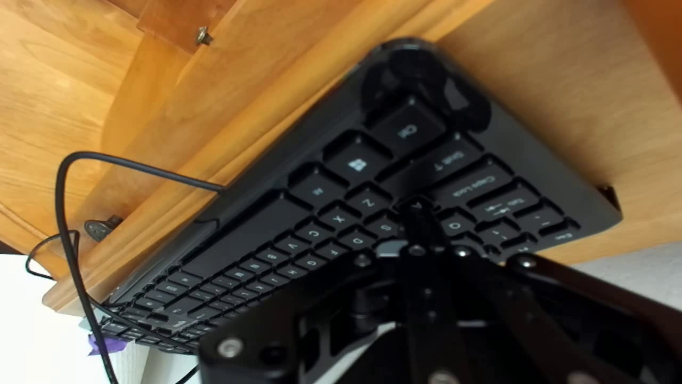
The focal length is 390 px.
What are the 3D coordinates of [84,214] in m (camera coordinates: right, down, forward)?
(-0.214, 0.017, 0.323)

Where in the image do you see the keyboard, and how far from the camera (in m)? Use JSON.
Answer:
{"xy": [354, 160], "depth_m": 0.138}

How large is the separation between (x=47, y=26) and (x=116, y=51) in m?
0.079

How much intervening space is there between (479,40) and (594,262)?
238mm

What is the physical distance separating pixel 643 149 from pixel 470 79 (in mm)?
97

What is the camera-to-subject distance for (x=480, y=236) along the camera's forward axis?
18.0 cm

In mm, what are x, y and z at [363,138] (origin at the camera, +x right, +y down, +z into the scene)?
(6, -18, 130)

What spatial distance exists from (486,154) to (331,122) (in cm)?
5.4

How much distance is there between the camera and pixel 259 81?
19.6cm

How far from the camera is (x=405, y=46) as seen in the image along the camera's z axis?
0.105 m

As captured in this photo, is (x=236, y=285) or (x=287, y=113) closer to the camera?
(x=287, y=113)

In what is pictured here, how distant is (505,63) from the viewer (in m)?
0.125

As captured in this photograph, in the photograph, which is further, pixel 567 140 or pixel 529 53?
pixel 567 140

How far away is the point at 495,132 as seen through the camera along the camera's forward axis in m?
0.125

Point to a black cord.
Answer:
(74, 234)

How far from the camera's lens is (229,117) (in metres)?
0.216

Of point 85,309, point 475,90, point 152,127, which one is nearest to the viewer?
point 475,90

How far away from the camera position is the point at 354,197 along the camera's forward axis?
6.23 inches

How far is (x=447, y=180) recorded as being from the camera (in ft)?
0.479
